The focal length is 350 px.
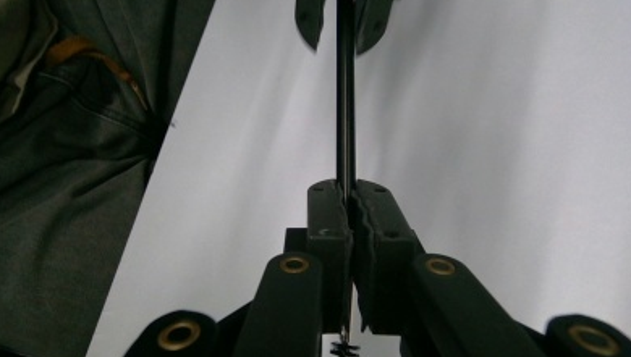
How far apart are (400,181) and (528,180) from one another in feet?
0.227

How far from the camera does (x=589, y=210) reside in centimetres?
18.6

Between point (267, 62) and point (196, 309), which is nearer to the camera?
point (196, 309)

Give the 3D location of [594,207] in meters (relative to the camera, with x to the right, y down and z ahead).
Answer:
(0.148, 0.015, 0.187)

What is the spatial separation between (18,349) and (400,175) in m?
0.279

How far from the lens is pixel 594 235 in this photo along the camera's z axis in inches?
7.23

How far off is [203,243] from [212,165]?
3.8 centimetres

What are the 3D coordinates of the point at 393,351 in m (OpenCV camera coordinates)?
(0.037, 0.081, 0.164)

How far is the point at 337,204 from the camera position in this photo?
3.63 inches

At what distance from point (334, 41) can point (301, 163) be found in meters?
0.071

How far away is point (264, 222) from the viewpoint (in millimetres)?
171

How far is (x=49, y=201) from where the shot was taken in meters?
0.251

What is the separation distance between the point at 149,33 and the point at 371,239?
10.26 inches

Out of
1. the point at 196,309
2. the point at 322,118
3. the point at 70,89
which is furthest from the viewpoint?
the point at 70,89

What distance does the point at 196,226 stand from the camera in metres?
0.168

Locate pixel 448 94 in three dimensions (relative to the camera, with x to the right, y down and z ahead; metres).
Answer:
(0.072, -0.045, 0.191)

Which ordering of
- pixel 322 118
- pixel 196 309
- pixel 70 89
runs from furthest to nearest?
pixel 70 89 > pixel 322 118 > pixel 196 309

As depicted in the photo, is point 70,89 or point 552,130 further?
point 70,89

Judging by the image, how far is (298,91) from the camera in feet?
0.605

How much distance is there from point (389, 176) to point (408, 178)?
0.033 feet

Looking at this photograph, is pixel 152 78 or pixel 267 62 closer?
pixel 267 62

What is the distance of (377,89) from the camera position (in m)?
0.188

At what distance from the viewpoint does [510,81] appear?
196 mm
